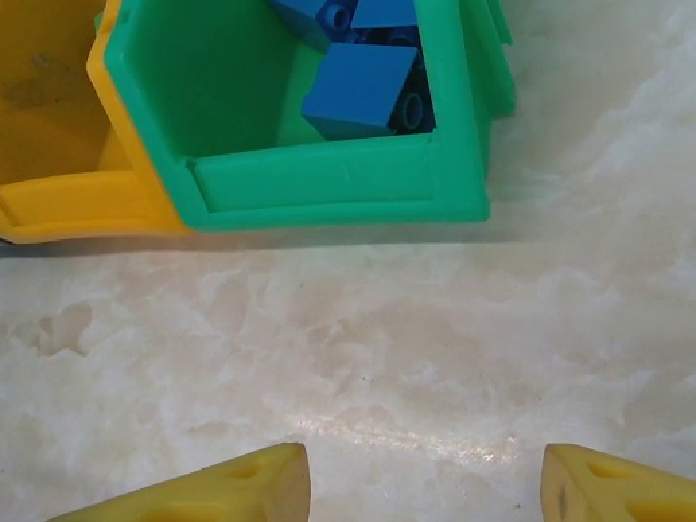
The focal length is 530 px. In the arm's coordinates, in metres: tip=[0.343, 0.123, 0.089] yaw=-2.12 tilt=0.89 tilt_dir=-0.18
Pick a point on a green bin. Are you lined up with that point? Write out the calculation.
Green bin: at (212, 73)
Where the gripper would land if lowered straight down: (529, 470)
Error right in the image ≈ -0.100 m
Error up in the image ≈ 0.144 m
Image right, in the arm's axes = (cos(yaw), sin(yaw)) = (cos(-2.12), sin(-2.12)) = (-0.522, -0.853)
Image up, in the arm's axes = (-sin(yaw), cos(yaw)) = (0.853, -0.522)
Move = error right × image right + error up × image up = -0.100 × (-0.522, -0.853) + 0.144 × (0.853, -0.522) = (0.175, 0.010) m
Goal = tip + move = (0.343, 0.123) + (0.175, 0.010) = (0.518, 0.133) m
Length of the move = √(0.175² + 0.010²) = 0.175 m
Lined up (within 0.02 m)? 0.175 ≥ 0.02, so no
